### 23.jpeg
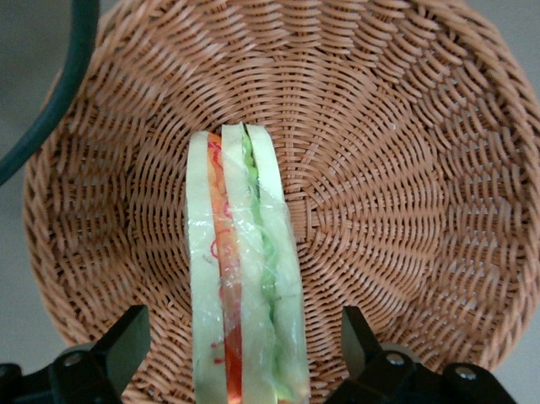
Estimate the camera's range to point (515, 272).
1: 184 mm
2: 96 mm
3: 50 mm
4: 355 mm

1

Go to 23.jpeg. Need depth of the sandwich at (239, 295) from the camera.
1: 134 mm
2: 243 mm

1

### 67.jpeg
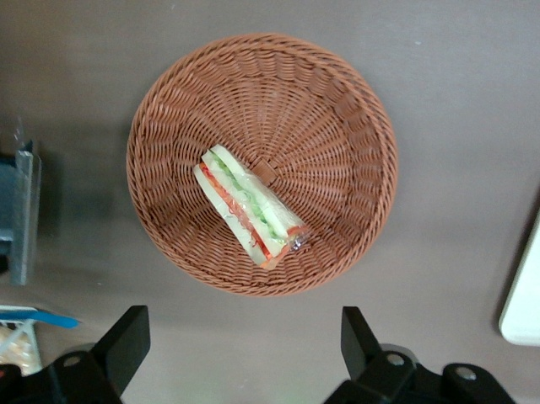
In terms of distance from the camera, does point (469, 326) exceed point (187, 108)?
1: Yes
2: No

1

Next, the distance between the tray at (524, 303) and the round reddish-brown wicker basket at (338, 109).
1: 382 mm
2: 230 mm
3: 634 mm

1

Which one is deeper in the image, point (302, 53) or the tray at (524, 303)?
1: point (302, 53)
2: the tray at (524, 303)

2

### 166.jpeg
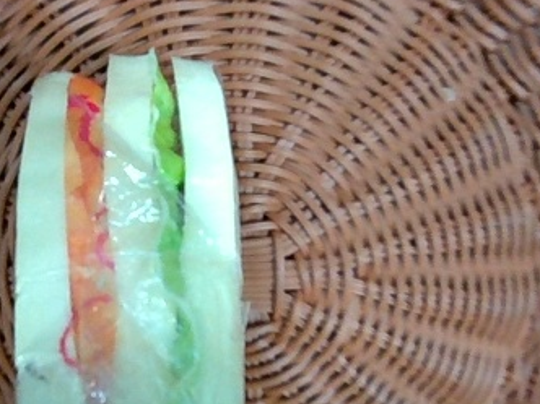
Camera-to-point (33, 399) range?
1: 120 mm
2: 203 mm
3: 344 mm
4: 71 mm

1

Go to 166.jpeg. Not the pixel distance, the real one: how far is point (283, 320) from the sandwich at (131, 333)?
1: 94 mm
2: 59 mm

1

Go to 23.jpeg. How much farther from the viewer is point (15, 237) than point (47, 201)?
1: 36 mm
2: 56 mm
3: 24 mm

2

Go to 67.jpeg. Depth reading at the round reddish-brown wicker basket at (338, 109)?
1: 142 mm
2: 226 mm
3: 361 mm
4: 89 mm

3

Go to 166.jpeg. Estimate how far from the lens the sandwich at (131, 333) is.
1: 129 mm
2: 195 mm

1

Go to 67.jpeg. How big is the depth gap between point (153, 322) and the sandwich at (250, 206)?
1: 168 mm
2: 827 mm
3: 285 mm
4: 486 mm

1

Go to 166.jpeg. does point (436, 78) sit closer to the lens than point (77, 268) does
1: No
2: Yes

1

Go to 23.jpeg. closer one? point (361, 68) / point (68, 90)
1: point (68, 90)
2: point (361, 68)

1

